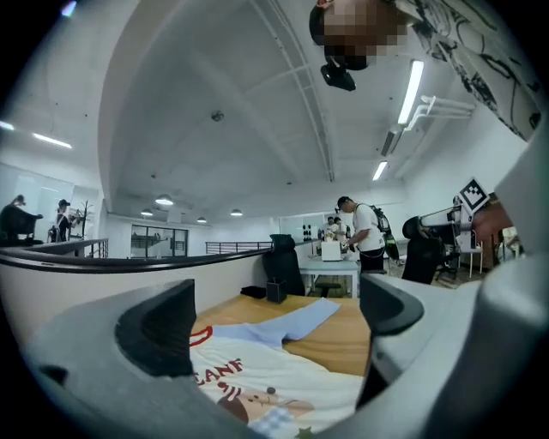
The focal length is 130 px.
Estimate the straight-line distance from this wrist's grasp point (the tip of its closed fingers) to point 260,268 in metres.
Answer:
0.973

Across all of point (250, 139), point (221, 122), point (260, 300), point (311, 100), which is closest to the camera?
point (260, 300)

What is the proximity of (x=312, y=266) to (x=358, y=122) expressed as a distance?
3065 mm

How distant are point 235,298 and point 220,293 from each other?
11.2 centimetres

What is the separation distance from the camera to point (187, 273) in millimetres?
481

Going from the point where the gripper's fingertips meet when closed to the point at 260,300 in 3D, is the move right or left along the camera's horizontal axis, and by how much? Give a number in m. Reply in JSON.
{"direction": "left", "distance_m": 0.113}

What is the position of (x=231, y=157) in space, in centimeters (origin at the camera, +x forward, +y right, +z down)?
(345.5, -138.3, -174.0)

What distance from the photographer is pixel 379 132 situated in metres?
2.313

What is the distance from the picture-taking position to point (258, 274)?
0.965 m

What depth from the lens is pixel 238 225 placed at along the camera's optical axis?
653.6cm

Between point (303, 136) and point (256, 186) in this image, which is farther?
point (256, 186)

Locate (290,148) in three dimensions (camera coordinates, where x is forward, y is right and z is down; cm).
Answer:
(334.2, 32.4, -189.5)

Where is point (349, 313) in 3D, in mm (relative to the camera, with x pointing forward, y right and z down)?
(448, 311, 425)

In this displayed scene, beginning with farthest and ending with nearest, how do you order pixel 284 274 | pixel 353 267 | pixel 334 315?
pixel 353 267
pixel 284 274
pixel 334 315

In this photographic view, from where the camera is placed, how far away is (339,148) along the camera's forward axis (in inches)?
124.60

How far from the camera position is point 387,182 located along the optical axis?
4.102 meters

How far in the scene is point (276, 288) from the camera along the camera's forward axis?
2.067ft

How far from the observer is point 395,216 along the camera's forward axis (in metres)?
3.885

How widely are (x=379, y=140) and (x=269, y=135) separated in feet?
9.325

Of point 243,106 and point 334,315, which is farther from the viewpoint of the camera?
point 243,106

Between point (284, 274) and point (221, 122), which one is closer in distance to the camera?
point (284, 274)

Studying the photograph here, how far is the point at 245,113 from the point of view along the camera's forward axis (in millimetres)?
2139

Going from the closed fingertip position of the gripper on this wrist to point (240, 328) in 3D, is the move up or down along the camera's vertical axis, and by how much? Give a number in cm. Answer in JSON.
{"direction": "down", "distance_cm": 37.3}

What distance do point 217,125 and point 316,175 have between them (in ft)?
12.378

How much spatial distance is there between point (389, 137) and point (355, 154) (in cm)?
157.0

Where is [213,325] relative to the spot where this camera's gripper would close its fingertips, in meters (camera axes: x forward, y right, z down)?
(0.293, -0.275, 0.391)

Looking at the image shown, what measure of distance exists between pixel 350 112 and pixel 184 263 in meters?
3.321
